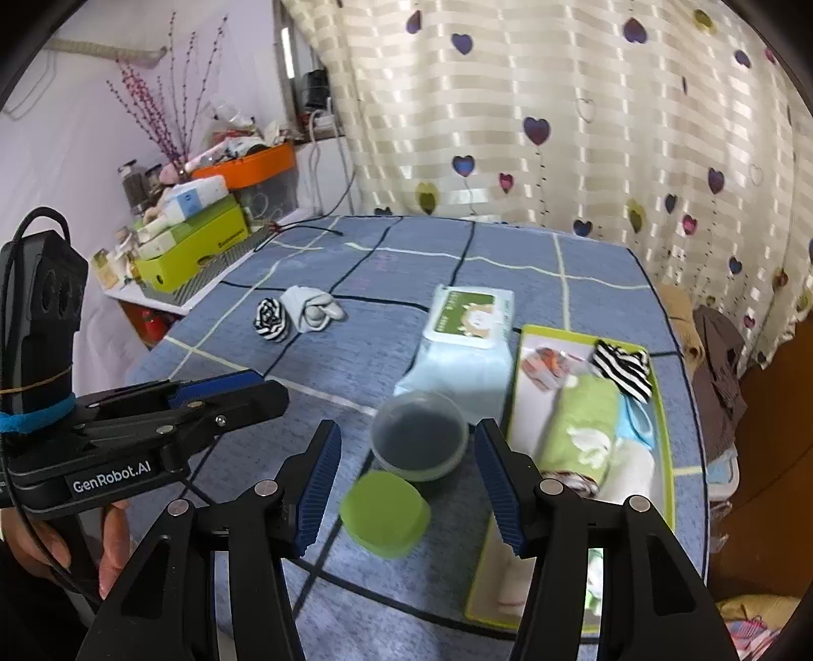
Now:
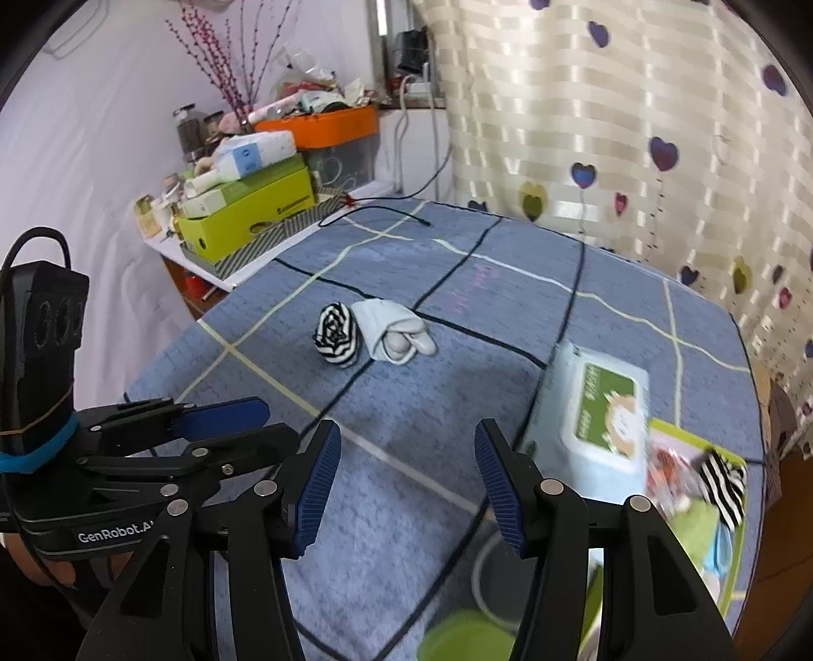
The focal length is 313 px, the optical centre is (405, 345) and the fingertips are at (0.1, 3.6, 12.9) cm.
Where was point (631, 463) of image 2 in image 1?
[486, 342]
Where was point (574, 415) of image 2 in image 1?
[434, 320]
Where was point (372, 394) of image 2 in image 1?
[300, 354]
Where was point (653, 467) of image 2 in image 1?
[531, 357]
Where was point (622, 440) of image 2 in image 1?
[476, 329]
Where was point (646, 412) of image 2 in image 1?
[506, 313]
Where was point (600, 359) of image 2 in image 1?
[465, 288]
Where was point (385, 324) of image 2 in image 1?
[303, 301]
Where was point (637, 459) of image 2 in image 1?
[493, 339]
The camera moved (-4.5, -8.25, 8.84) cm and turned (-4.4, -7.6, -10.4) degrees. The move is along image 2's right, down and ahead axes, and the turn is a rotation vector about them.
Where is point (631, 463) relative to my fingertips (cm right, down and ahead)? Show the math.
Match in image 1: (486, 342)
Lens distortion: too large to triangulate
Depth by eye ≈ 15.2 cm
Right of the camera ≈ 14.5 cm
Down from the camera ≈ 7.6 cm
From the fingertips = (right, down, depth) - fingertips = (14.5, 7.6, 15.2) - (0.1, 3.6, 12.9) = (14.4, 4.0, 2.3) cm
Between the fingers? no
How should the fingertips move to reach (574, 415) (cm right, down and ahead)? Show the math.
Match in image 1: (434, 320)
Lens distortion: too large to triangulate
Depth by eye ≈ 18.4 cm
Right of the camera ≈ 11.3 cm
Down from the camera ≈ 4.7 cm
From the fingertips = (right, down, depth) - fingertips = (11.3, 4.7, 18.4) - (0.1, 3.6, 12.9) = (11.2, 1.1, 5.5) cm
Between the fingers? no
